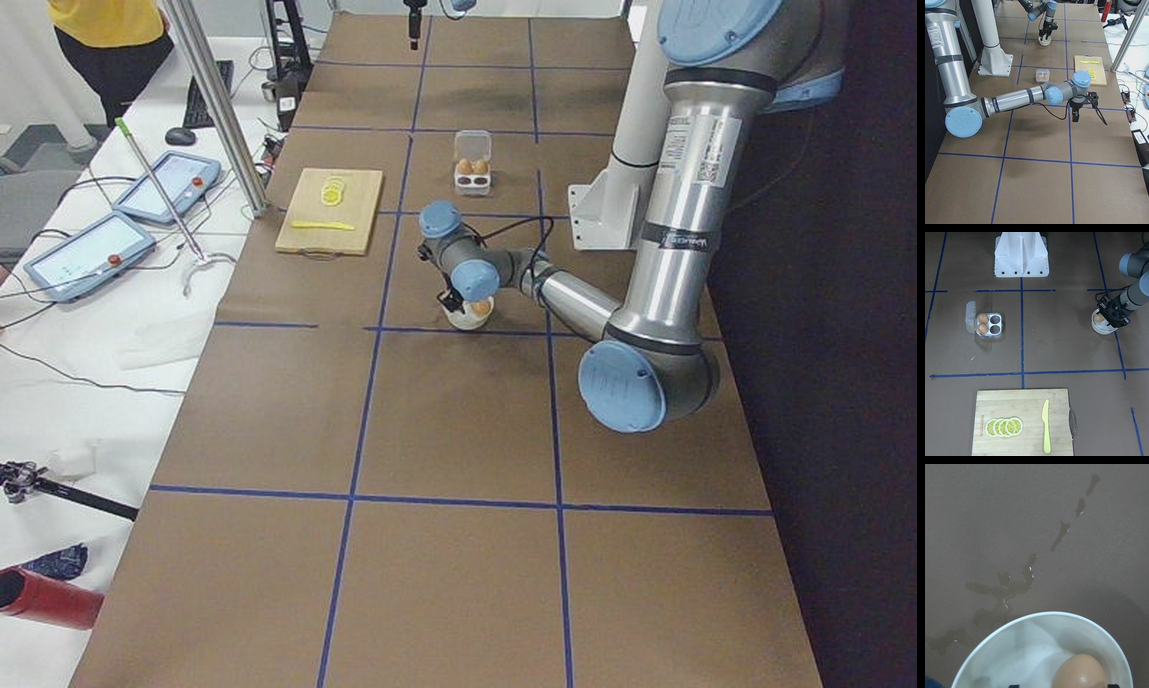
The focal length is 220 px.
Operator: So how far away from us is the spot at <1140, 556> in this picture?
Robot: 199 mm.
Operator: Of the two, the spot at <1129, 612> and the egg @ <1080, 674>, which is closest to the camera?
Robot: The egg @ <1080, 674>.
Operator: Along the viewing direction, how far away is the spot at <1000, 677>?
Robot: 171 mm.
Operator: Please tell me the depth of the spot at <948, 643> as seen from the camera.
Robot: 166 mm.
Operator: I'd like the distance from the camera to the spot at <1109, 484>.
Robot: 192 mm.
